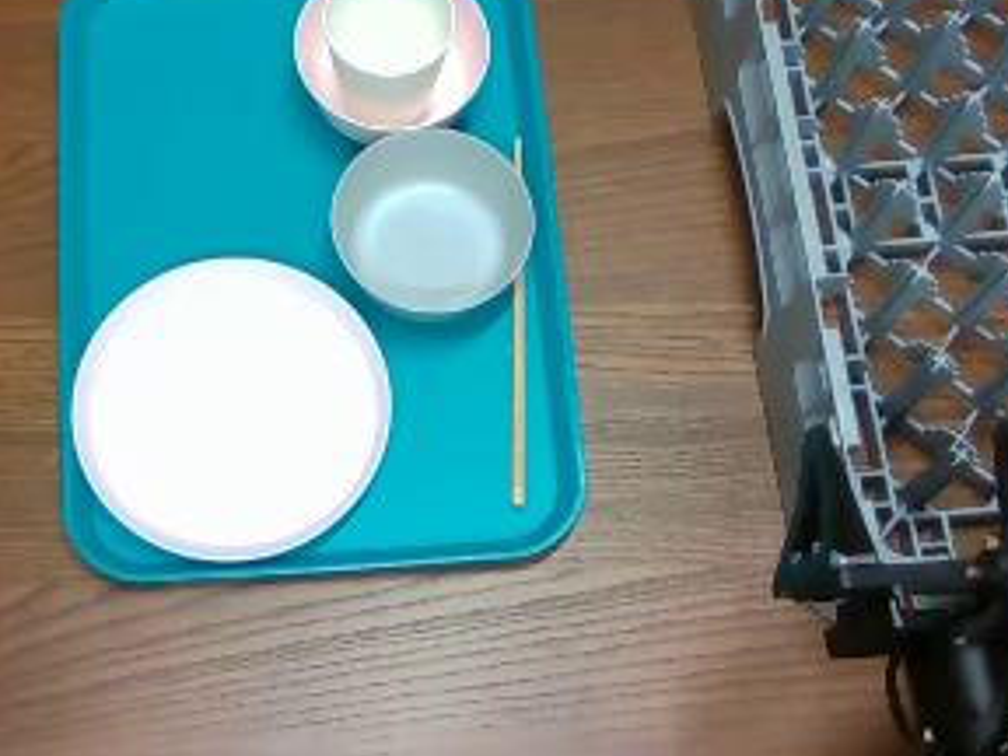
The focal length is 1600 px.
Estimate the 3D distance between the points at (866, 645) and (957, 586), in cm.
5.2
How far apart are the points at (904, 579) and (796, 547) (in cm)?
6.3
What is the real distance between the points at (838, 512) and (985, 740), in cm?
11.0
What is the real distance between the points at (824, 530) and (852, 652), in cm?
6.9
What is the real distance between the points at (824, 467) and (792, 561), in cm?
4.8
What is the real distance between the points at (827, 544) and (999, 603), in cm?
7.7
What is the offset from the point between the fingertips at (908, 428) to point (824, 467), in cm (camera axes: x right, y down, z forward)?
-4.9, 1.6, -3.0
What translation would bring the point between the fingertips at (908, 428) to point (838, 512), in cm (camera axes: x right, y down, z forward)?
-4.9, 3.5, -4.9
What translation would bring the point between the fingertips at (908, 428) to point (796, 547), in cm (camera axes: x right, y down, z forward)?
-5.6, 5.4, -1.3
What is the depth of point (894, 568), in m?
0.684
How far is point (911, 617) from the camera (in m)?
0.677
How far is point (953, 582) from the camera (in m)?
0.684
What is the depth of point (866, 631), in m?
0.693
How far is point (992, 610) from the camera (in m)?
0.682
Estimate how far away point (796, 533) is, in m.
0.738
